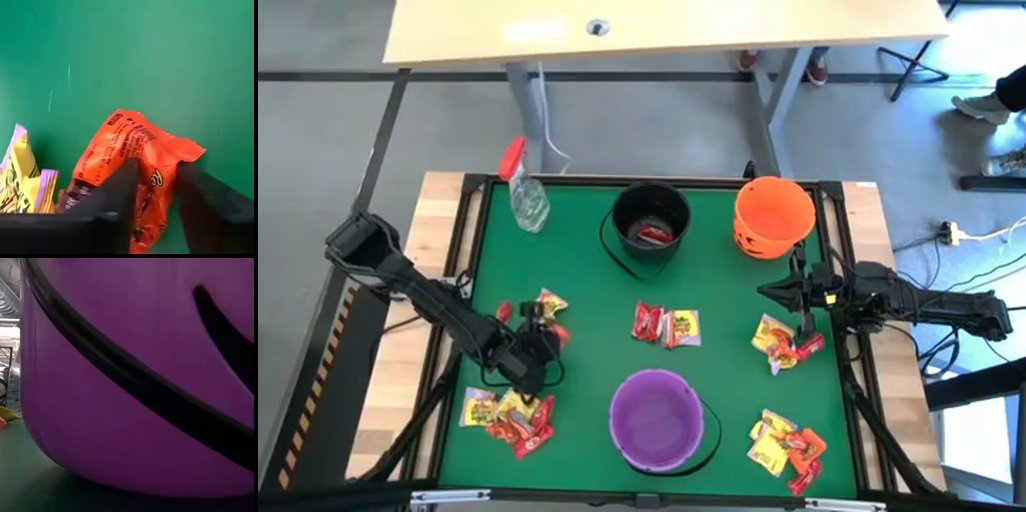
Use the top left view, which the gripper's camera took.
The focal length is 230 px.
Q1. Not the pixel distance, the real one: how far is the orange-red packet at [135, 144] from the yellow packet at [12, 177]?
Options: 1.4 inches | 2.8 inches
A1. 2.8 inches

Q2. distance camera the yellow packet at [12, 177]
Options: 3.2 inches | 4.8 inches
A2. 4.8 inches

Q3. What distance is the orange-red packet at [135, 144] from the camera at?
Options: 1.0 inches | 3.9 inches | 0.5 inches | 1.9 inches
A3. 3.9 inches

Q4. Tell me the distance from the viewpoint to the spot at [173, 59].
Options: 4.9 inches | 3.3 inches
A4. 4.9 inches

